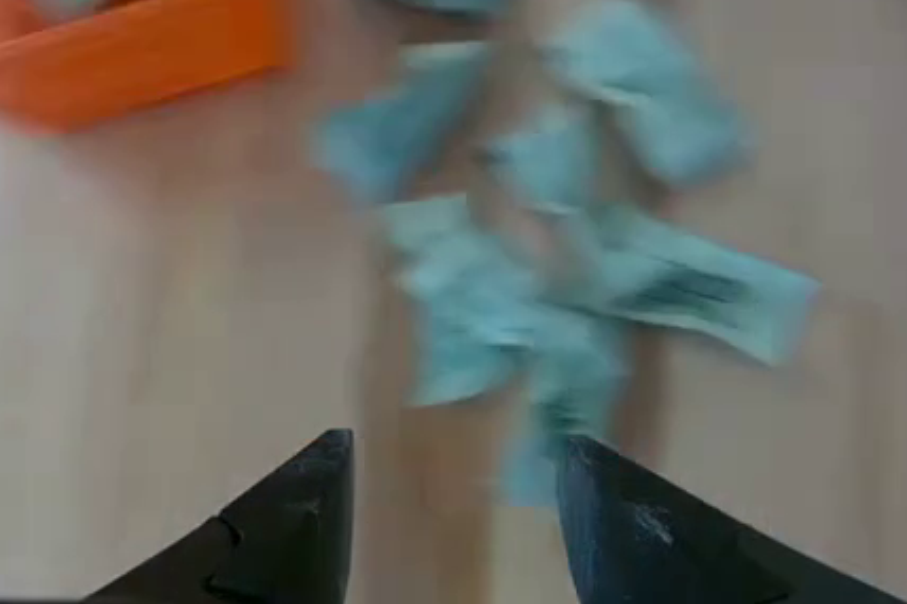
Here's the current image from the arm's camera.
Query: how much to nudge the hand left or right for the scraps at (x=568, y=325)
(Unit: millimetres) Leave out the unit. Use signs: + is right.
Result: 33
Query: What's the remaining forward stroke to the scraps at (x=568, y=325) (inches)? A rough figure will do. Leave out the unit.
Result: 3
